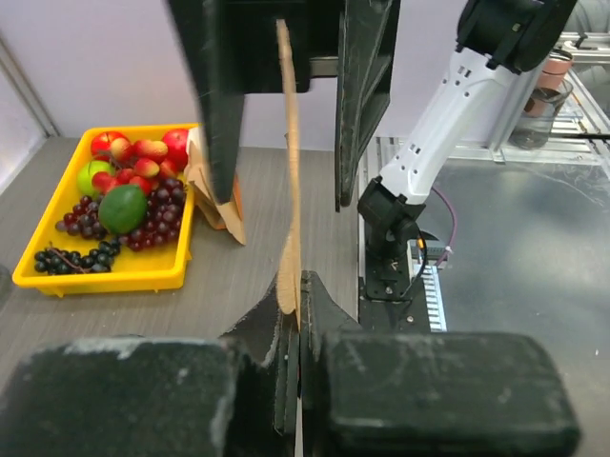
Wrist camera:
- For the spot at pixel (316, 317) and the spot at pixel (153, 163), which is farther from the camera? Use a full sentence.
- From the camera's viewpoint, the farther of the spot at pixel (316, 317) and the spot at pixel (153, 163) is the spot at pixel (153, 163).
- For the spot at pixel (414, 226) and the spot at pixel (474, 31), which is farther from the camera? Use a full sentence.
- From the camera's viewpoint, the farther of the spot at pixel (414, 226) and the spot at pixel (474, 31) is the spot at pixel (414, 226).
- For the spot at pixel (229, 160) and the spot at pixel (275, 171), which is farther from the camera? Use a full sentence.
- From the camera's viewpoint, the farther of the spot at pixel (229, 160) and the spot at pixel (275, 171) is the spot at pixel (275, 171).
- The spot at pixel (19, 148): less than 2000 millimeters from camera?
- yep
